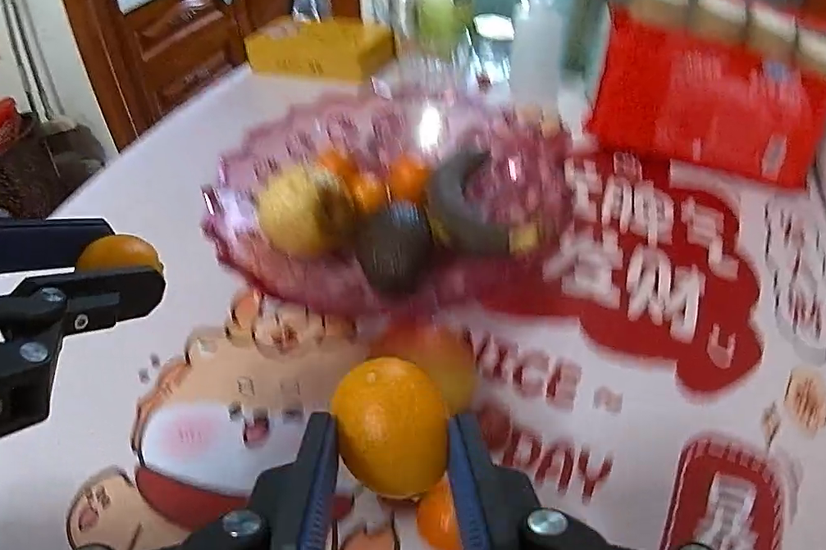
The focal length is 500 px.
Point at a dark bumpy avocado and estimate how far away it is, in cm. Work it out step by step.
Pixel: (391, 247)
Opposite edges: (362, 267), (430, 231)
Apparent span = √((430 − 362)² + (267 − 231)²) = 77 px
True span ≈ 5.4 cm
Distance from the camera = focal length × true span ÷ apparent span = 500 × 5.4 ÷ 77 = 35.1 cm
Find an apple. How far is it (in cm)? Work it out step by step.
Pixel: (432, 347)
Opposite edges: (389, 327), (474, 388)
Apparent span = √((474 − 389)² + (388 − 327)²) = 105 px
True span ≈ 6.0 cm
Distance from the camera = focal length × true span ÷ apparent span = 500 × 6.0 ÷ 105 = 28.6 cm
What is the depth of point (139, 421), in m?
0.316
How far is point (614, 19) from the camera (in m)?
0.408
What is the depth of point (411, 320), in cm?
28.4
